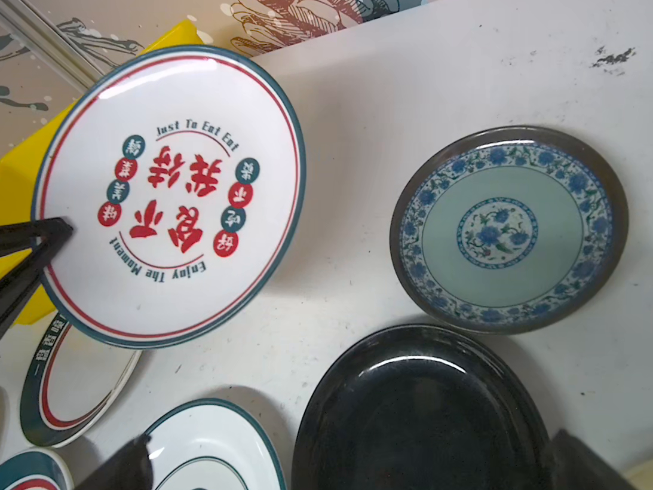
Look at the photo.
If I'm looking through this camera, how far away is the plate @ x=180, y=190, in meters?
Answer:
0.282 meters
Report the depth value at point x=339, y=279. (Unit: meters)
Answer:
0.330 meters
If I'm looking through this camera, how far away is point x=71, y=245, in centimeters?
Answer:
29.6 centimeters
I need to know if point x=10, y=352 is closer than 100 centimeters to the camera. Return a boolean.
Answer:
true
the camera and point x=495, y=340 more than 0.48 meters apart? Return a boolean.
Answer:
false
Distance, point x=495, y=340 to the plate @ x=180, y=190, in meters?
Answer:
0.226 meters
